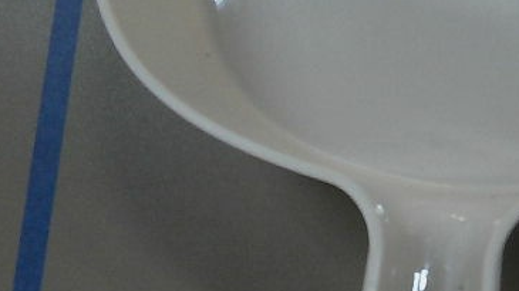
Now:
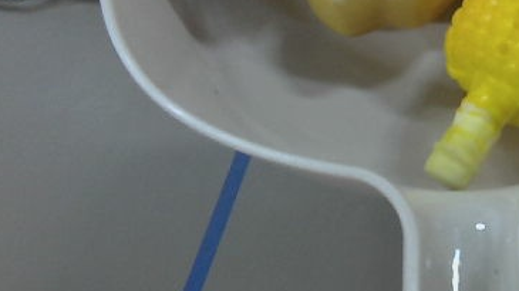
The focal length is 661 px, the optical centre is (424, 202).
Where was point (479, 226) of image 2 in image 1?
moved
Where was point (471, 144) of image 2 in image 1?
moved
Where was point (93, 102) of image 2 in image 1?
out of view
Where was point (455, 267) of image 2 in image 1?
moved
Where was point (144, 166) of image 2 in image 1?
out of view
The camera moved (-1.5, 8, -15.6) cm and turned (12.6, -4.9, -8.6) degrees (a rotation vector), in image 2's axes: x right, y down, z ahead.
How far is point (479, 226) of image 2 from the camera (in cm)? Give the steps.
Same point in image 1: it moved, so can't triangulate
Depth by eye ≈ 15.0 cm
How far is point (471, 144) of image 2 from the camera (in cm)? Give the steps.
Same point in image 1: it moved, so can't triangulate
Depth by eye ≈ 18.6 cm
